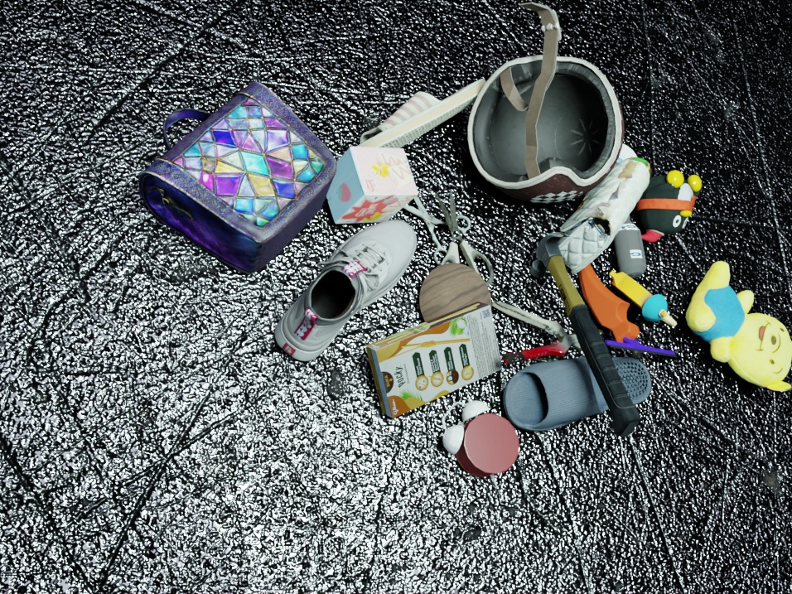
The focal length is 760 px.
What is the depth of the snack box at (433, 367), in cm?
106.6
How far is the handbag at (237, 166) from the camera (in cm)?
102.5
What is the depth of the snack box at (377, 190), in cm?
110.0
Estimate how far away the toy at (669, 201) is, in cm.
131.2
